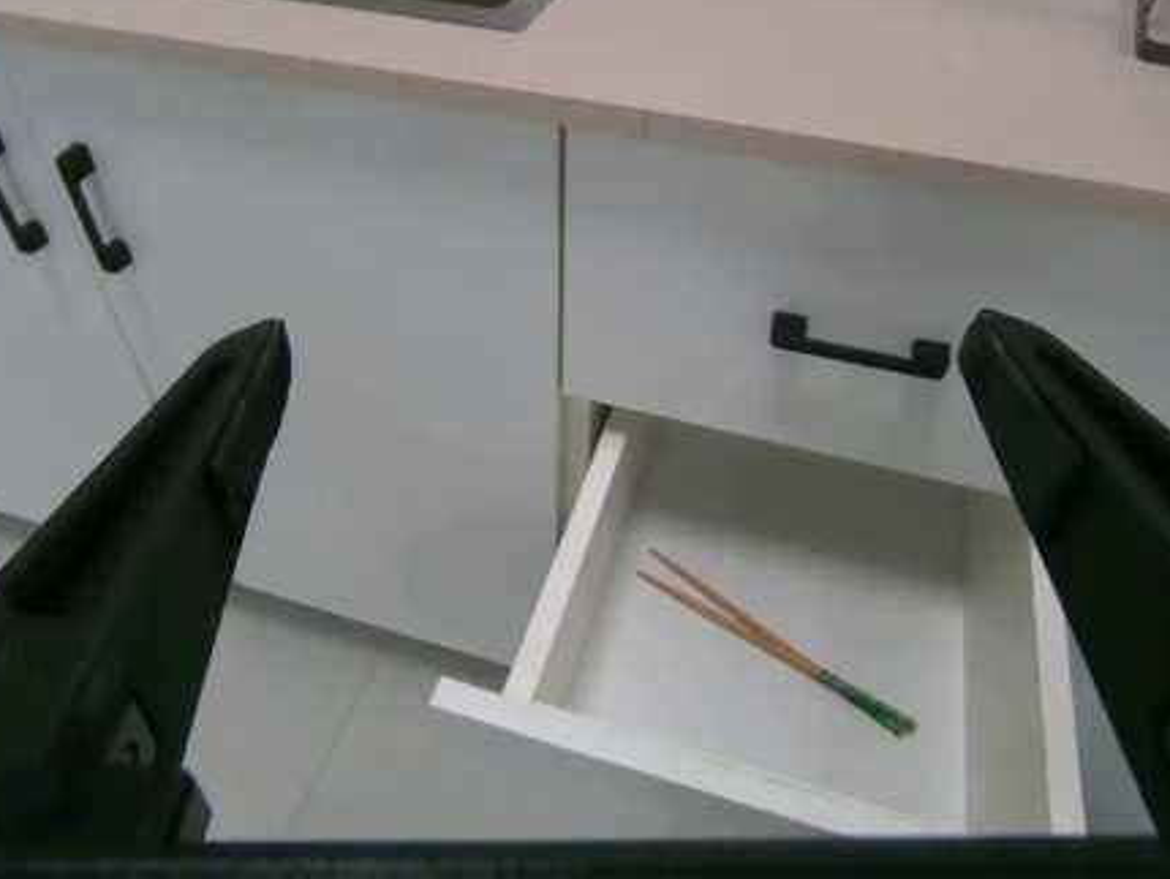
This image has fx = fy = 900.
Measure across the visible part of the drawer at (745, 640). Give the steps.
Physical size ≈ 32.4 cm
Endpoints: (543, 595), (1071, 713)
Size in pixels = sqrt((1071 - 543)^2 + (713 - 595)^2) = 541 px
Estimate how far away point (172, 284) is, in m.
0.680
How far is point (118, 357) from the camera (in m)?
0.766
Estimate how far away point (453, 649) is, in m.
0.935
